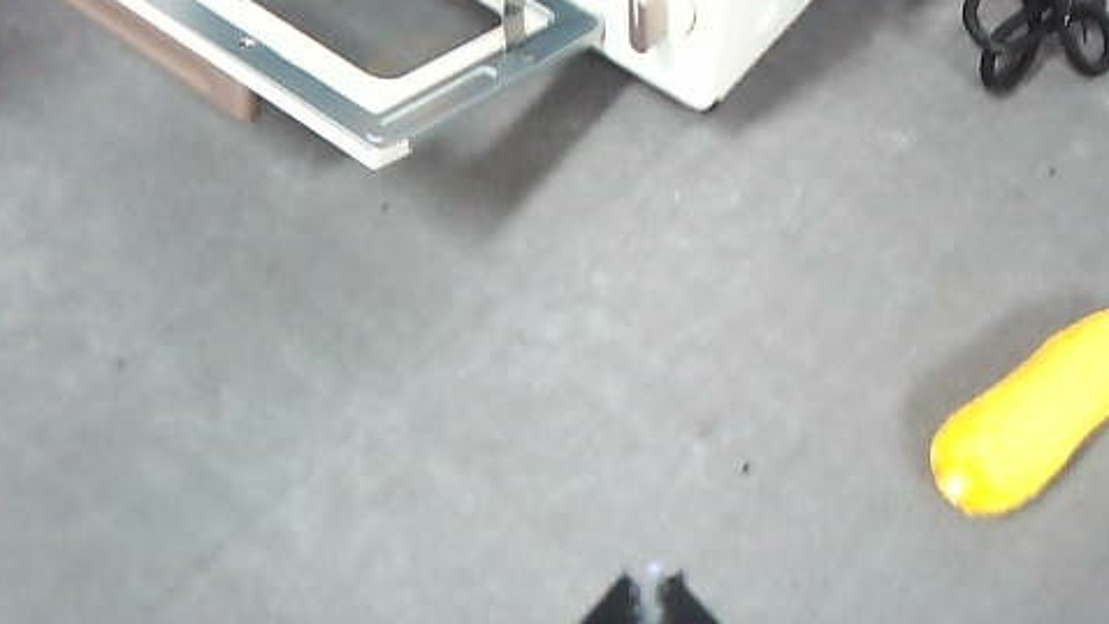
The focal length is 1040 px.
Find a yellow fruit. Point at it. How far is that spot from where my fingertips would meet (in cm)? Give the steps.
Where the fingertips would meet: at (655, 599), depth ≈ 13.4 cm
Yellow fruit: at (996, 453), depth ≈ 42.4 cm
Forward = object depth − fingertip depth = 42.4 − 13.4 = 29.0 cm
Right of the fingertips ≈ 13.8 cm
Down from the fingertips ≈ -0.3 cm
Total distance = √(forward² + right² + down²) = √(29.0² + 13.8² + (-0.3)²) = 32.1 cm
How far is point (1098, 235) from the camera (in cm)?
52.9
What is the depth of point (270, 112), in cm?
52.7
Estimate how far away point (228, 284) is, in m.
0.480
